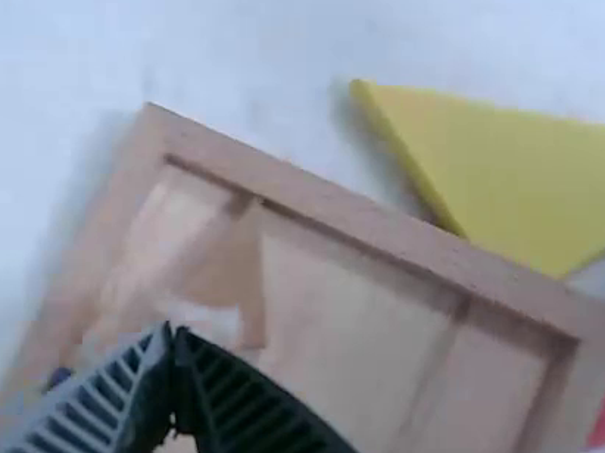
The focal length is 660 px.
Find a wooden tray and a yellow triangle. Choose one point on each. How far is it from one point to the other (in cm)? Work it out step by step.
Wooden tray: at (458, 365), depth: about 16.2 cm
Yellow triangle: at (543, 190), depth: about 16.6 cm
Difference in the image plane: about 4.8 cm
Depth difference = 16.6 - 16.2 = 0.4 cm
Total distance = sqrt(difference in the image plane^2 + depth difference^2) = sqrt(4.8^2 + 0.4^2) = 4.8 cm
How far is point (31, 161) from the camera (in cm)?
17.7
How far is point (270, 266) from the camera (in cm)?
16.8
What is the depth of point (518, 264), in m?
0.163
